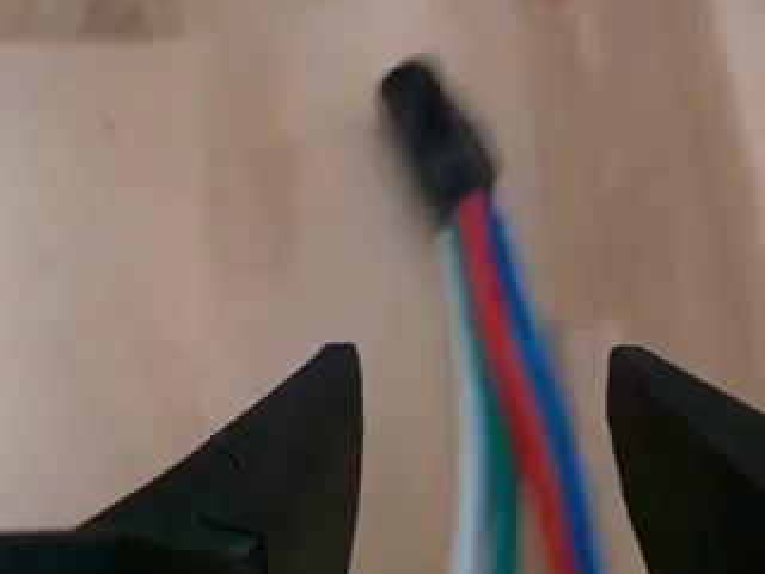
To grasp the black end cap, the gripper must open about 17 mm.
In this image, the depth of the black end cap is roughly 168 mm.
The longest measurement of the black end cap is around 33 mm.
